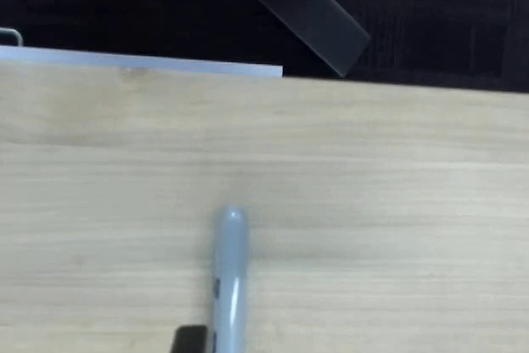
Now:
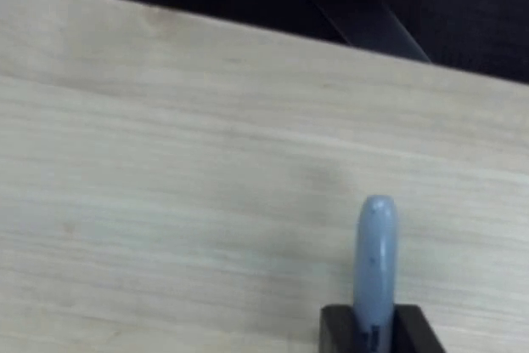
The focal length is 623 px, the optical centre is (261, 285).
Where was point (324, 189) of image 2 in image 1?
[289, 197]
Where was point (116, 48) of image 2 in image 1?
[99, 105]
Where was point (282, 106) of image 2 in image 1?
[245, 134]
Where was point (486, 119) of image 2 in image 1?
[414, 121]
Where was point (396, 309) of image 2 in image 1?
moved
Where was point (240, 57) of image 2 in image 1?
[204, 98]
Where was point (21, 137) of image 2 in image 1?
[28, 191]
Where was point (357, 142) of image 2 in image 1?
[310, 155]
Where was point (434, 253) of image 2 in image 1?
[386, 237]
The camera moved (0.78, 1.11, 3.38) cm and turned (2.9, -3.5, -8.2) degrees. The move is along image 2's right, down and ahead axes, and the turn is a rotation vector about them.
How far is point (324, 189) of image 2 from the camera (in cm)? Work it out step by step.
Match in image 1: (289, 197)
Lens distortion: small
With the camera's turn undone = (289, 197) rotated by (-2.9, 3.5, 8.2) degrees = (337, 236)
Disparity in y = 236 - 189 = 47 px
Pixels from centre = 236 - 285 = -49 px
Depth = (focal length * move down - pixels from centre * move ahead) / disparity = (623 * 1.11 - (-49) * 3.38) / 47 = (691.53 - (-165.62)) / 47 = 857.15 / 47 = 18.2 cm
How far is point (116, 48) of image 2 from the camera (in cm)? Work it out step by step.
Match in image 1: (99, 105)
Lens distortion: small
With the camera's turn undone = (99, 105) rotated by (-2.9, 3.5, 8.2) degrees = (165, 123)
Disparity in y = 123 - 48 = 75 px
Pixels from centre = 123 - 285 = -162 px
Depth = (focal length * move down - pixels from centre * move ahead) / disparity = (623 * 1.11 - (-162) * 3.38) / 75 = (691.53 - (-547.56)) / 75 = 1239.09 / 75 = 16.5 cm
